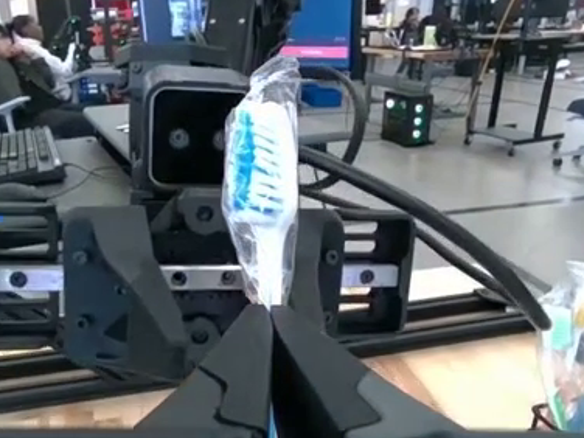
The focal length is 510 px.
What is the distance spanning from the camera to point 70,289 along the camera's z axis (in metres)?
0.17

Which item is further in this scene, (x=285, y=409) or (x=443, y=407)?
(x=443, y=407)

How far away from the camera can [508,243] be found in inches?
125.38

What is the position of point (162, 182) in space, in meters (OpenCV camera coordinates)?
(-0.056, -0.016, 0.211)

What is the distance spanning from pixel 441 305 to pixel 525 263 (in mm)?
2492

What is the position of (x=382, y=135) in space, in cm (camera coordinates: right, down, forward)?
(87.6, -82.0, 521.0)

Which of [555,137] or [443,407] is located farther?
[555,137]

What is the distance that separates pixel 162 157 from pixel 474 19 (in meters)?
5.41

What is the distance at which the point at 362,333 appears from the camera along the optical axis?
0.23 m

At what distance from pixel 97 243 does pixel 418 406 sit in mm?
131

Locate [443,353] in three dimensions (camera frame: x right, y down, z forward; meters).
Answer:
(0.174, 0.157, 0.610)

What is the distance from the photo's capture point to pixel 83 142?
1237 millimetres

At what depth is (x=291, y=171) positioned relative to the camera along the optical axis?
11.6cm

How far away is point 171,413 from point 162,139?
160 mm

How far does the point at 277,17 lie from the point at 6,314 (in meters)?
0.36

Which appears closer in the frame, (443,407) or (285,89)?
(285,89)

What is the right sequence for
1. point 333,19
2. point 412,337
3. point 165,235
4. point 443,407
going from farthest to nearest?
point 333,19 → point 412,337 → point 443,407 → point 165,235

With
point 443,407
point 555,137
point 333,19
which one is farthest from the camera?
point 555,137

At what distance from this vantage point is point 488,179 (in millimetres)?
4280

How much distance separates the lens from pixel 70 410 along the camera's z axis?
1.573 feet

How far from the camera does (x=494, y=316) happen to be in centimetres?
66.6

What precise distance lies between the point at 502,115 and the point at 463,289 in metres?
5.23

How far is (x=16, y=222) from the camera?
7.20 inches
